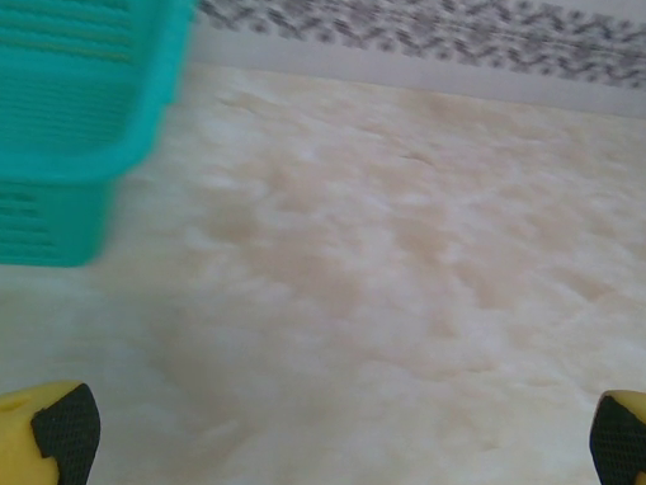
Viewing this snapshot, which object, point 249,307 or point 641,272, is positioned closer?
point 249,307

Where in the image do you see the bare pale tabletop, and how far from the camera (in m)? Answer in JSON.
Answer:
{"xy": [425, 264], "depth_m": 0.342}

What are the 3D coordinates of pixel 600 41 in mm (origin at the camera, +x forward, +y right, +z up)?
(489, 283, 205)

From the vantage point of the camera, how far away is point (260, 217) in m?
0.340

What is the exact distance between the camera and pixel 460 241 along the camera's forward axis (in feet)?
1.194

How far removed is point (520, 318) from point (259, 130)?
0.795 feet

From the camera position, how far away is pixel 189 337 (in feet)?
0.888

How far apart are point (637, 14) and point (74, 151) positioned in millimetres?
525

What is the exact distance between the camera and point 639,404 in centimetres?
8.2

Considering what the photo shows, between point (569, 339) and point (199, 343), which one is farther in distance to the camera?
point (569, 339)

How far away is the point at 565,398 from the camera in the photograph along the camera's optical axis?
0.958 ft

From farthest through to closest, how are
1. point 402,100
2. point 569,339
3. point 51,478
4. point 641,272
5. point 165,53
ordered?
point 402,100 > point 641,272 > point 569,339 > point 165,53 > point 51,478

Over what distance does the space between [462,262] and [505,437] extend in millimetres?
123

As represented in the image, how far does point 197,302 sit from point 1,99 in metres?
0.224

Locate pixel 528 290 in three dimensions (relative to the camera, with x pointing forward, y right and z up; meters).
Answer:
(0.345, 0.144, -0.033)

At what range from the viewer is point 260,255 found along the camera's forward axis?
318 mm

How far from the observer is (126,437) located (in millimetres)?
231

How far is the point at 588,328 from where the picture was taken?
13.10 inches
